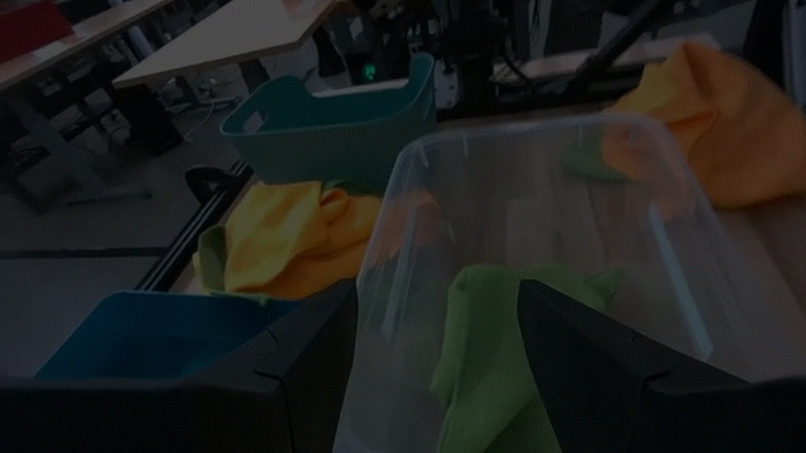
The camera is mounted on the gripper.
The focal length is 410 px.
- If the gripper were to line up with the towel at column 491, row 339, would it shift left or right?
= right
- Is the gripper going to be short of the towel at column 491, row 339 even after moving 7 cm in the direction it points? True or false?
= true
